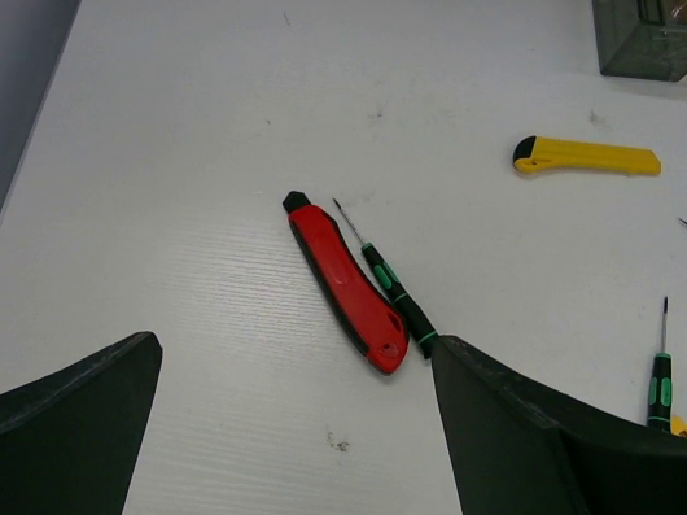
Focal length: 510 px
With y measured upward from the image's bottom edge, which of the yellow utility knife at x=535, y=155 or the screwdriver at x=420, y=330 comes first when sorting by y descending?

the yellow utility knife

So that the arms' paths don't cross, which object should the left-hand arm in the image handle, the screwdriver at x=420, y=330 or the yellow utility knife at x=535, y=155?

the screwdriver

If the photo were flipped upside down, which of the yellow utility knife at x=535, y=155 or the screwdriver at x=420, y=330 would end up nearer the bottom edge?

the yellow utility knife

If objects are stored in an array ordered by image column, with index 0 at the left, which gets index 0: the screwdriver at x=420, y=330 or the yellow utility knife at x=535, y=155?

the screwdriver

